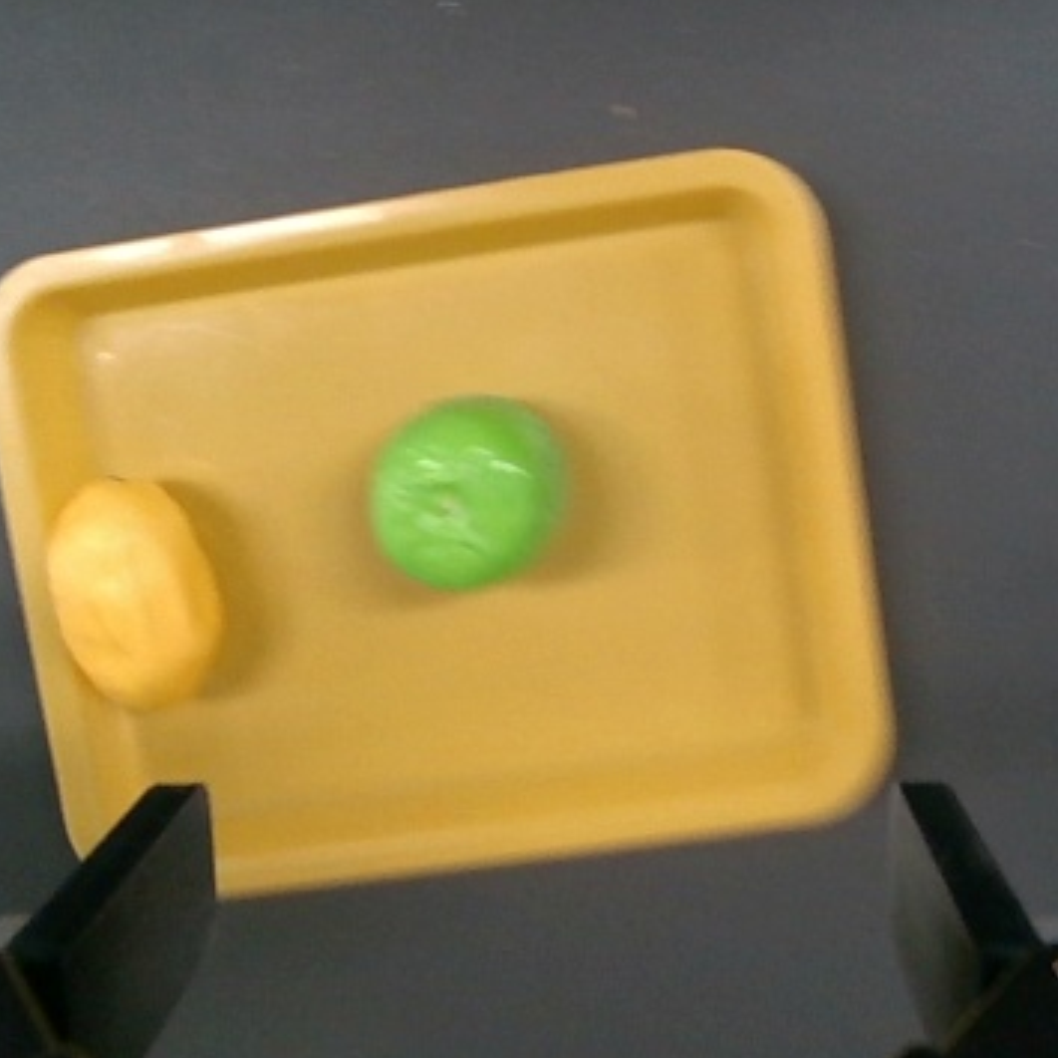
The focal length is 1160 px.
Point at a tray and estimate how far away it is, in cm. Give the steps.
Location: (673, 682)
Edge pixels: (21, 595), (855, 472)
Apparent size = sqrt((855 - 21)**2 + (595 - 472)**2) = 843 px
Physical size ~ 32.3 cm
Distance = focal length * physical size / apparent size = 1160 * 32.3 / 843 = 44.4 cm
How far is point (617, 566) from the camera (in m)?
0.473
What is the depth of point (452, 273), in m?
0.466
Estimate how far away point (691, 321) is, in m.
0.465
